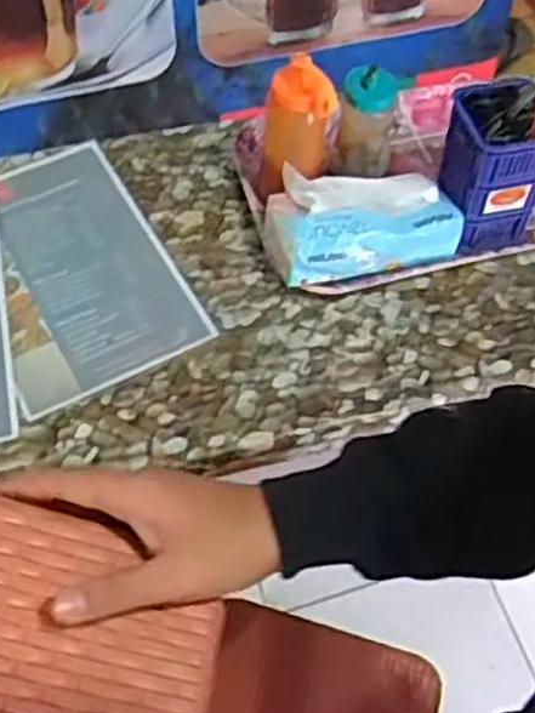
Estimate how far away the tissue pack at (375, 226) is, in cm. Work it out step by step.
Endpoints: (262, 225), (460, 239)
Physical size: about 22.2 cm
Size in pixels = sqrt((460 - 262)^2 + (239 - 225)^2) = 198 px
Focal length: about 870 px
Distance from the camera = focal length * physical size / size in pixels = 870 * 22.2 / 198 = 97.5 cm
